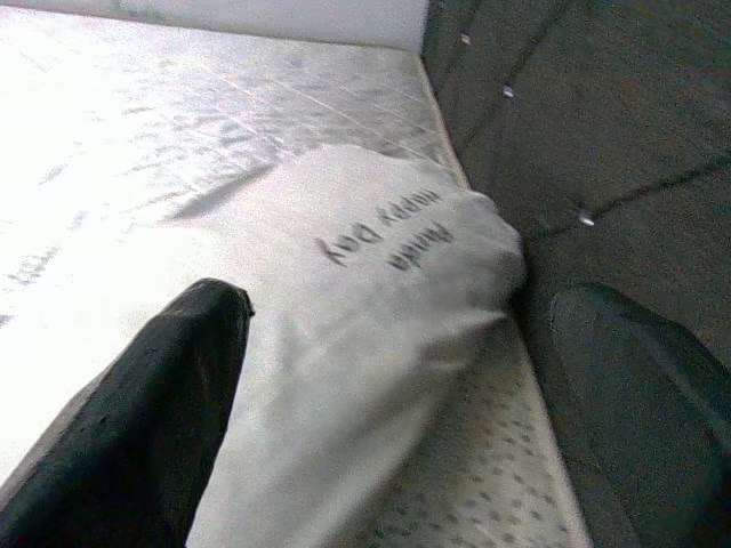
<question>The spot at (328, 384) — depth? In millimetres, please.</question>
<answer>around 308 millimetres</answer>
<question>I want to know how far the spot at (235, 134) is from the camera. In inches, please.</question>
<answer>around 32.8 inches</answer>
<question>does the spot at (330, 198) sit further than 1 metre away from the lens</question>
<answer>nope</answer>
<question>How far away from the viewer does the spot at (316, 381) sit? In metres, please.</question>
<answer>around 0.306 metres</answer>
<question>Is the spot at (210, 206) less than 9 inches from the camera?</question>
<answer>nope</answer>
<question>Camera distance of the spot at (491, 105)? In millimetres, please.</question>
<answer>around 685 millimetres</answer>
